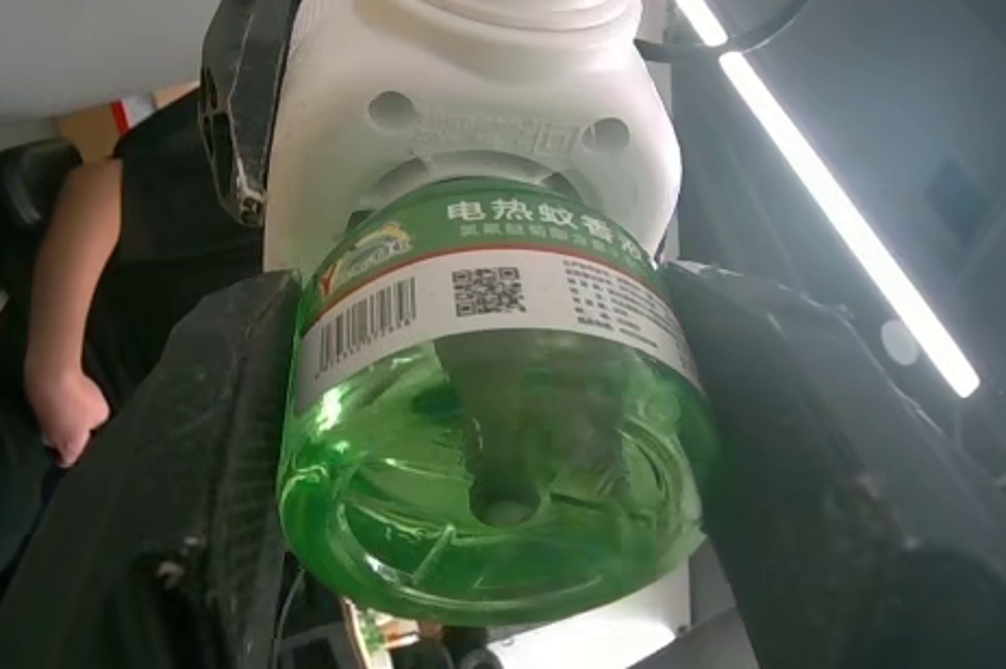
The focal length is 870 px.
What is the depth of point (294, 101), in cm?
10.5
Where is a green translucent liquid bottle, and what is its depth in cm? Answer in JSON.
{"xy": [496, 444], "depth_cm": 7.5}
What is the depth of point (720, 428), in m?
0.079
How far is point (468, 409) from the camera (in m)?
0.073
